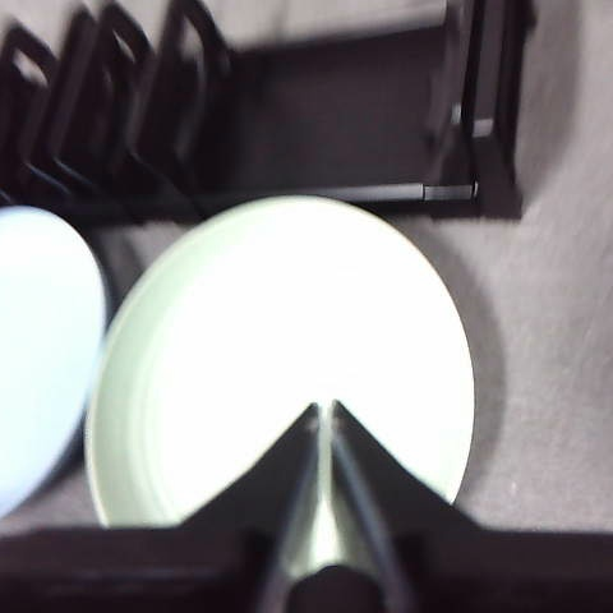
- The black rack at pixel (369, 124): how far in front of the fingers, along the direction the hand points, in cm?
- About 21.1 cm, forward only.
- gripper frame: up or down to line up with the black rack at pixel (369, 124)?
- The gripper should go up.
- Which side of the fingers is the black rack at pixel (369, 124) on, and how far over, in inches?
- 0.9 in to the right, more or less.
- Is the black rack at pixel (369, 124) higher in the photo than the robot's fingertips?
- Yes.
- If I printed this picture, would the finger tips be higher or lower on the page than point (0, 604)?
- The finger tips are higher in the picture.
